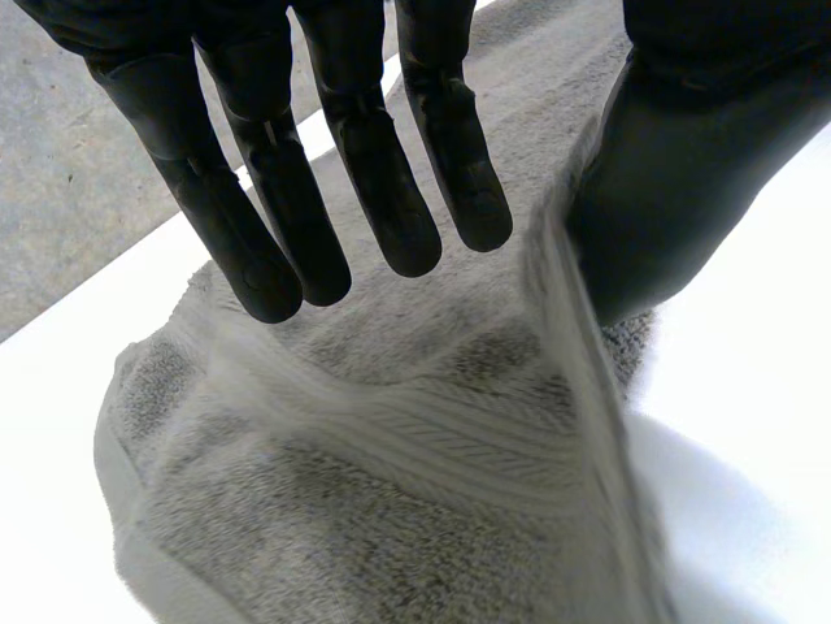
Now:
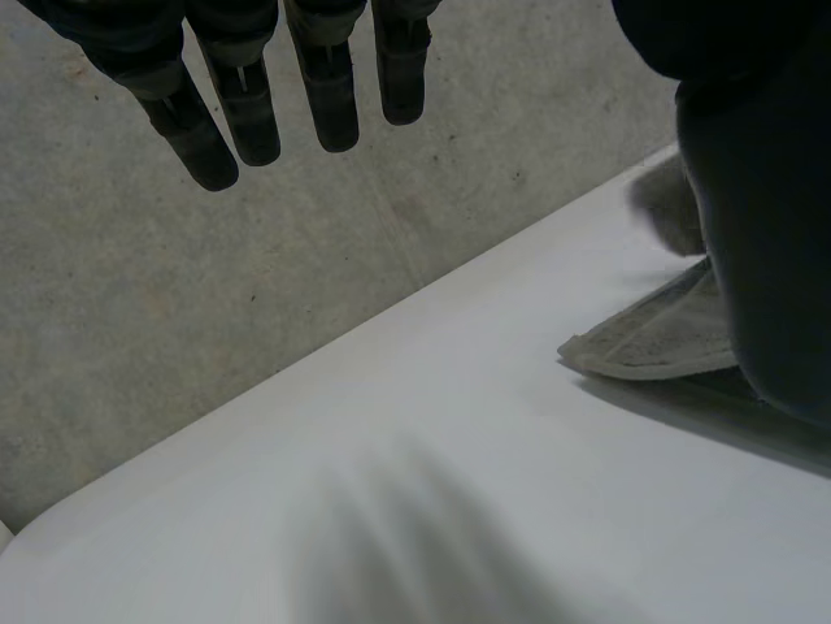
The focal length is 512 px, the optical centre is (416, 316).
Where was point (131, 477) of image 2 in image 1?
out of view
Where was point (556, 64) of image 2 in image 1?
out of view
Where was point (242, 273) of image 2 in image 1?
[48, 150]
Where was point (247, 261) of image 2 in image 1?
[51, 136]
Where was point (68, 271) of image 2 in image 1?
out of view
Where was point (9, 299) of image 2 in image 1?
out of view
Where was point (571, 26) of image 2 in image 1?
out of view
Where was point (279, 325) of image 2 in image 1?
[109, 205]
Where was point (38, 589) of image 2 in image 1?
out of view
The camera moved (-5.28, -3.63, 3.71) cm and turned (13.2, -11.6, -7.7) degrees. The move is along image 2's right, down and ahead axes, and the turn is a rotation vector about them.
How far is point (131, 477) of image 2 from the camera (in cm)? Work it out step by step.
In image 1: out of view, so can't triangulate
Estimated depth ≈ 55.1 cm
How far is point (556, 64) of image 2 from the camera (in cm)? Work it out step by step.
In image 1: out of view, so can't triangulate
Estimated depth ≈ 76.7 cm
